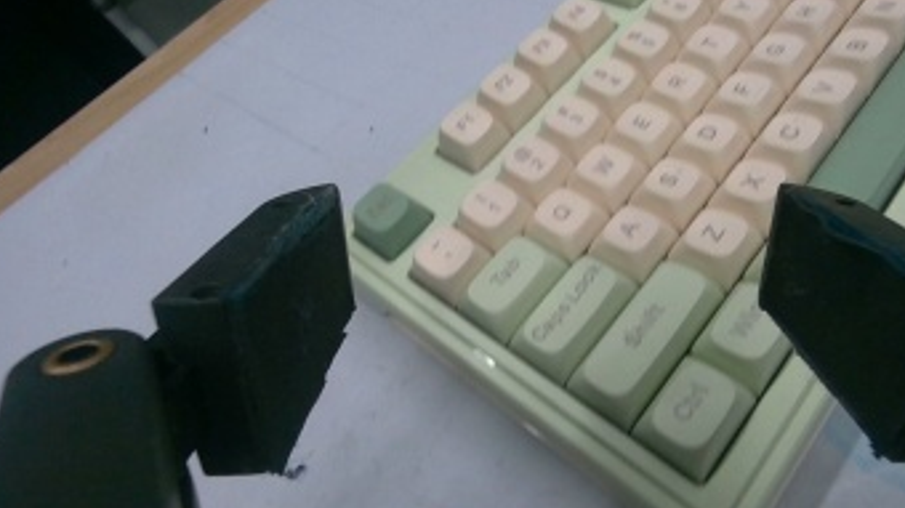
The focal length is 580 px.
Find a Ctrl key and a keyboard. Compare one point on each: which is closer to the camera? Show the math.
Ctrl key: pixel (698, 410), depth ≈ 12.1 cm
Keyboard: pixel (749, 65), depth ≈ 17.3 cm
Compare the depths: 12.1 < 17.3
Closer: Ctrl key
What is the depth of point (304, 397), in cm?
8.4
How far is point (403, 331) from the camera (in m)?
0.190
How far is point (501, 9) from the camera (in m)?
0.281
